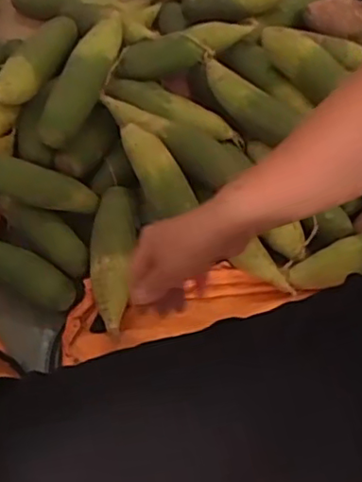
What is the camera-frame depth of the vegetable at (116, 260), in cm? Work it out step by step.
Edges: (124, 187), (106, 330)
True span across the line of sight ≈ 18.8 cm
Span in the image = √((124 - 106)² + (330 - 187)²) = 144 px
Focal length ≈ 600 px
Depth = focal length · true span / span in the image = 600 · 18.8 / 144 = 78.3 cm
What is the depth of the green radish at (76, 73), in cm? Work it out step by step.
Edges: (115, 13), (48, 147)
True span across the line of sight ≈ 21.0 cm
Span in the image = √((115 - 48)² + (147 - 13)²) = 150 px
Depth = focal length · true span / span in the image = 600 · 21.0 / 150 = 84.0 cm
